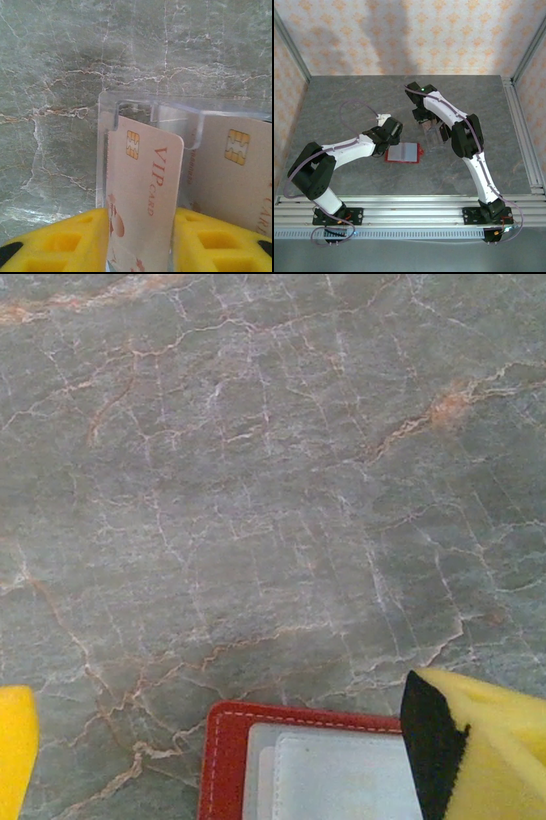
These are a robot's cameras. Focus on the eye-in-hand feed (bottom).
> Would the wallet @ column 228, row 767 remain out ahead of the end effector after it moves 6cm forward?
No
